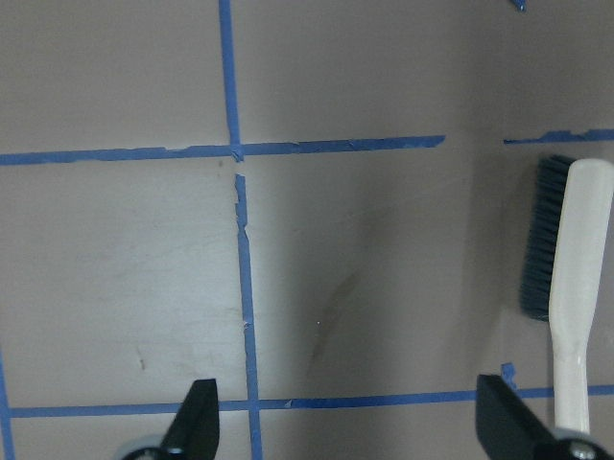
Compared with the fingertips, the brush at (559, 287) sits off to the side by 0.186 meters to the right.
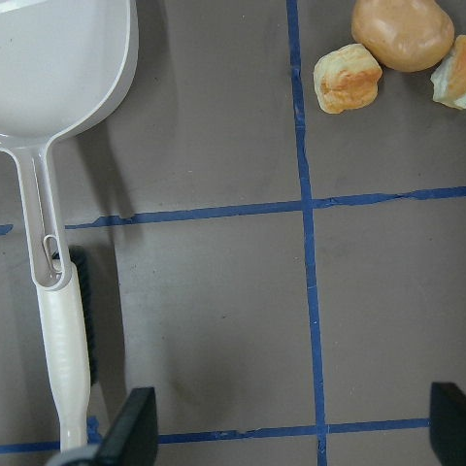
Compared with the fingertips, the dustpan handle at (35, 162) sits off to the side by 0.205 meters to the left.
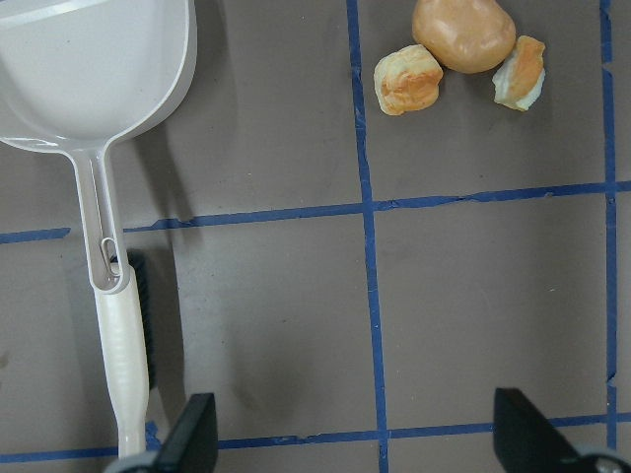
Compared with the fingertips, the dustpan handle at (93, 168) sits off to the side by 0.206 meters to the left.
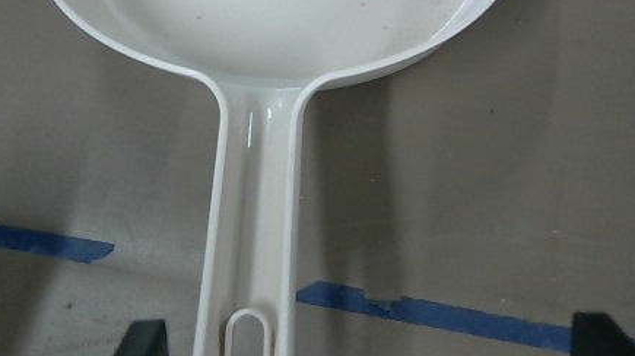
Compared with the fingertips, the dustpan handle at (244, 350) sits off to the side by 0.034 meters to the left.
